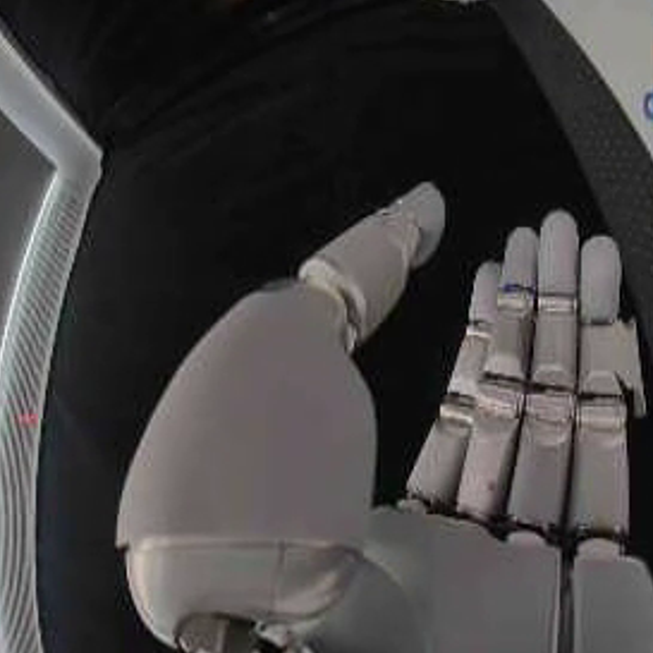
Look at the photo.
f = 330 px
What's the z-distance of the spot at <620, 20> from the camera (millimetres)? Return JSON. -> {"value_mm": 138}
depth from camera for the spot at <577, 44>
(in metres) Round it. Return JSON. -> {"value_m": 0.21}
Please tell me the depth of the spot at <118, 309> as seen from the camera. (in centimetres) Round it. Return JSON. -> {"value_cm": 96}
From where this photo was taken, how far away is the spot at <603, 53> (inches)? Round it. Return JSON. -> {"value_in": 7}
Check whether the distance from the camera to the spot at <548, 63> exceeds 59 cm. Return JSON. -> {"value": false}
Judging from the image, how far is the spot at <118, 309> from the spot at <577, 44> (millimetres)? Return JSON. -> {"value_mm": 1202}
